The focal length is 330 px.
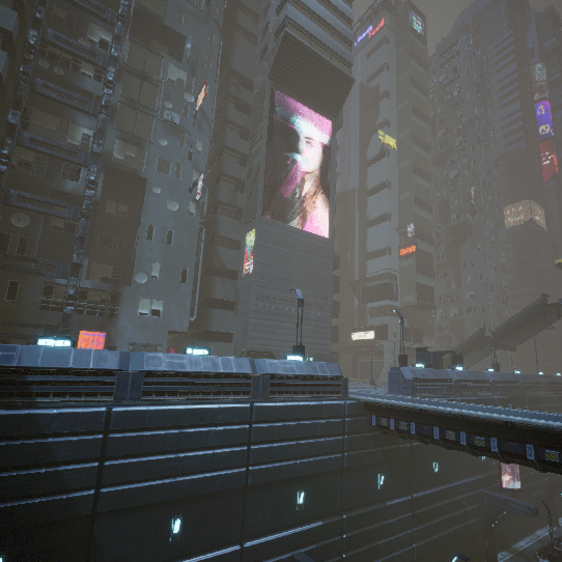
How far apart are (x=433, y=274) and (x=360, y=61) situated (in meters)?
47.1

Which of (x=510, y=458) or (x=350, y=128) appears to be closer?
(x=510, y=458)

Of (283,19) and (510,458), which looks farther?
(283,19)

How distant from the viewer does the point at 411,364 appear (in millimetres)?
51999

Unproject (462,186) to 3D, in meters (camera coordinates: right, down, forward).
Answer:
(35.26, -18.12, 63.47)

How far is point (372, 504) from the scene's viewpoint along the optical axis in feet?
61.4

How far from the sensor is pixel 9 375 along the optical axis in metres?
11.7

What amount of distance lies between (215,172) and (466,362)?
124 ft

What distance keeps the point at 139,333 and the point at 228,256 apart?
10868 mm

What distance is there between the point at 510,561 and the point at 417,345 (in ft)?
107

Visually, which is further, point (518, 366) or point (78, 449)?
point (518, 366)

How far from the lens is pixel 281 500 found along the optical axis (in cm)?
1564

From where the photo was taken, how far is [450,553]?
21328 millimetres

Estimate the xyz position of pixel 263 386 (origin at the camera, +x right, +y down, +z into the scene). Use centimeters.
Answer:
(-84, 538, 1656)

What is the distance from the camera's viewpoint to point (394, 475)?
782 inches

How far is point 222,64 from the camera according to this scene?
123 ft

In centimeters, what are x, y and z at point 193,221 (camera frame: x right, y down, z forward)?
(-746, -502, 2942)

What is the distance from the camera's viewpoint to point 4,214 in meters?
22.7

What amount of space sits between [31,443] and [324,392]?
43.1 feet

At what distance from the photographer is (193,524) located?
13.4 metres

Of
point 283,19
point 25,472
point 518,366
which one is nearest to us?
point 25,472

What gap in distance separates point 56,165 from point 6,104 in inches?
178

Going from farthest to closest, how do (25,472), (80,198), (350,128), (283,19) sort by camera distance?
1. (350,128)
2. (283,19)
3. (80,198)
4. (25,472)
